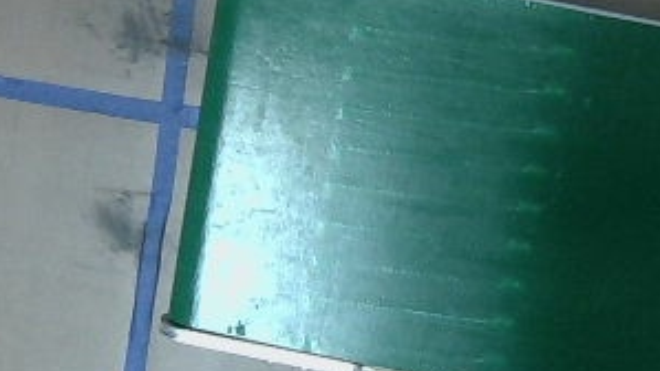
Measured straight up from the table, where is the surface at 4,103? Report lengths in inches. 0.0
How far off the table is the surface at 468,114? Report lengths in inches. 2.8
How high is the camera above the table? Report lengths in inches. 17.9
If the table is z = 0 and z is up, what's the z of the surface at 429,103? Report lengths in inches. 2.8
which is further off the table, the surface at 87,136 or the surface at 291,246 surface at 291,246
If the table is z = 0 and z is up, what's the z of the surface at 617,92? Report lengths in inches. 2.8
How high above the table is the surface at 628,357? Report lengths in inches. 2.9
